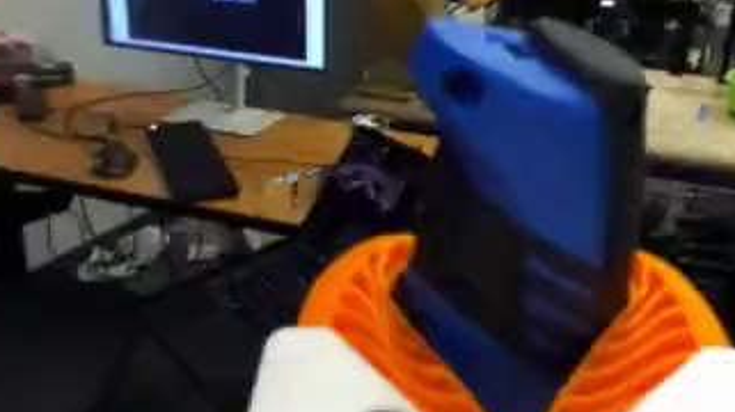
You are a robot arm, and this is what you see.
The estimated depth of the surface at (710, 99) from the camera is 2.703 m.
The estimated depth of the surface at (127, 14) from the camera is 2.183 m.
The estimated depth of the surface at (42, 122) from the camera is 2.141 m.
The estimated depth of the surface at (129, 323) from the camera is 1.901 m.
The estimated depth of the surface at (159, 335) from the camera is 1.109 m.
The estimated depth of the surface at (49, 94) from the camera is 2.362 m.
